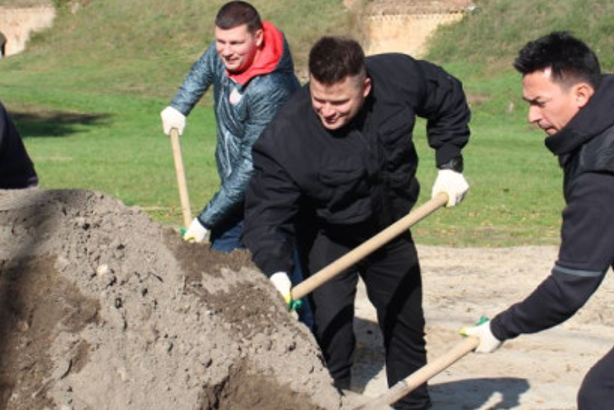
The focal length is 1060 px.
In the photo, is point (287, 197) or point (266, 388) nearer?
point (266, 388)

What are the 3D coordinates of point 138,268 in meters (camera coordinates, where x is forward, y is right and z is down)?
(4.00, -0.63, 0.24)

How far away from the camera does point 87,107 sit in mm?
32379

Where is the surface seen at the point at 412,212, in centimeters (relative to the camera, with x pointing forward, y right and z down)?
(505, 50, 3)

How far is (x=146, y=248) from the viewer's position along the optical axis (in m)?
4.15

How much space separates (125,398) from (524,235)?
9.30 meters

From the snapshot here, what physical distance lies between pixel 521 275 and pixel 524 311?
6.10 m

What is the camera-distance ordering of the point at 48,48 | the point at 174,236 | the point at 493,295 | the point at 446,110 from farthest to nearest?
the point at 48,48, the point at 493,295, the point at 446,110, the point at 174,236

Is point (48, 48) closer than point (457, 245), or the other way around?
point (457, 245)

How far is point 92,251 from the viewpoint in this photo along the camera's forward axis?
392 centimetres

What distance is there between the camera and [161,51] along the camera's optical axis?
45776mm

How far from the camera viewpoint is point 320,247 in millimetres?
5293

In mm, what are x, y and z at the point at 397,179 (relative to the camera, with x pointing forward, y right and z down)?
(5165, 439, -125)

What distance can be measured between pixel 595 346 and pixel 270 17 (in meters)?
40.4

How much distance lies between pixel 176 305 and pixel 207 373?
0.32 metres

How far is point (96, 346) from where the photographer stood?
3.62 m

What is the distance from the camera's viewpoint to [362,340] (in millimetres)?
7490

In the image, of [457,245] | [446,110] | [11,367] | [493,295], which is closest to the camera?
[11,367]

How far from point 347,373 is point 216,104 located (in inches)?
66.7

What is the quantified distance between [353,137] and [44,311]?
1.76 m

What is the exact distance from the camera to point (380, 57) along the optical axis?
5.17 metres

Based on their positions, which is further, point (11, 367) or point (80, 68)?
point (80, 68)

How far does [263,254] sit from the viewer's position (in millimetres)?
4877
